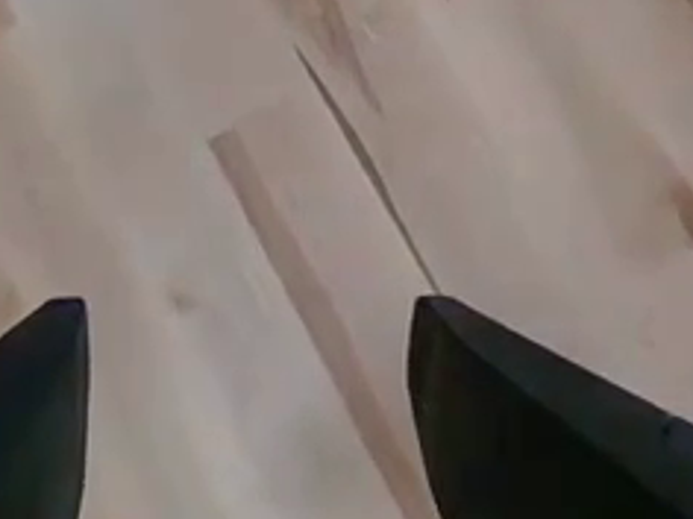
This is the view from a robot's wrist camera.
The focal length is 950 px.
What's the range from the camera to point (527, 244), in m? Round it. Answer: 0.33
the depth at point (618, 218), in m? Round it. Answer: 0.33
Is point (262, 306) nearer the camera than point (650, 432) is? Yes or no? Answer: No
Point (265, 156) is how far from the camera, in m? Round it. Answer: 0.34
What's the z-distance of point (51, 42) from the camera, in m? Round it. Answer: 0.35
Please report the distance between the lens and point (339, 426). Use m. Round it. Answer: 0.33
